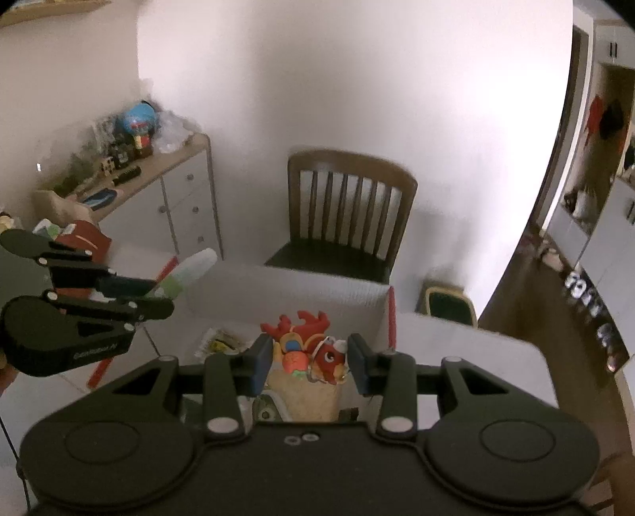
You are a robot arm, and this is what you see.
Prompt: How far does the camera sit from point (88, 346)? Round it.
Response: approximately 12cm

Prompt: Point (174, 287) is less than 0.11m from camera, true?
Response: no

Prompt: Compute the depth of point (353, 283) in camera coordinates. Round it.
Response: approximately 32cm

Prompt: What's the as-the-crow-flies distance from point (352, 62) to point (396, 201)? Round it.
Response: approximately 49cm

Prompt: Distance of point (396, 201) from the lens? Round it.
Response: approximately 95cm

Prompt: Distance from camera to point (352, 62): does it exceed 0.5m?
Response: yes

